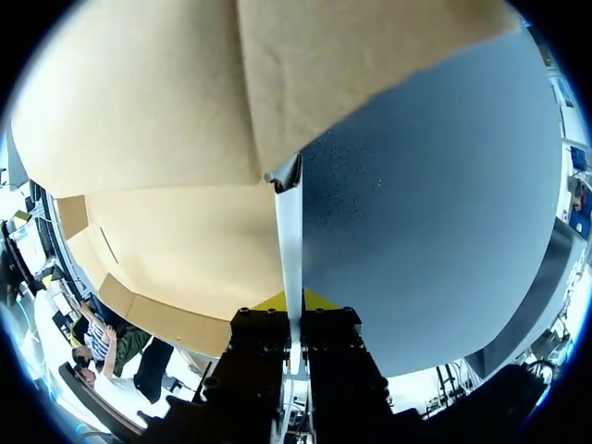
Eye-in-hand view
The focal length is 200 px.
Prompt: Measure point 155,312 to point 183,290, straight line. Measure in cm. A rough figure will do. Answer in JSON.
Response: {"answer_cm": 5}

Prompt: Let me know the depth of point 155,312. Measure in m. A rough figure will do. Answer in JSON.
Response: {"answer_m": 0.14}

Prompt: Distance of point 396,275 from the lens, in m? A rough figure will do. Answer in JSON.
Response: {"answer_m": 0.15}

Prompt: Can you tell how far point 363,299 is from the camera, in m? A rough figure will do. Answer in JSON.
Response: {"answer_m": 0.16}

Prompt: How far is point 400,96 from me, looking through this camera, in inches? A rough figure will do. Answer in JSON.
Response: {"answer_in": 4}

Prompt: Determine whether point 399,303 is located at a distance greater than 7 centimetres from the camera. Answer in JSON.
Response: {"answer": true}

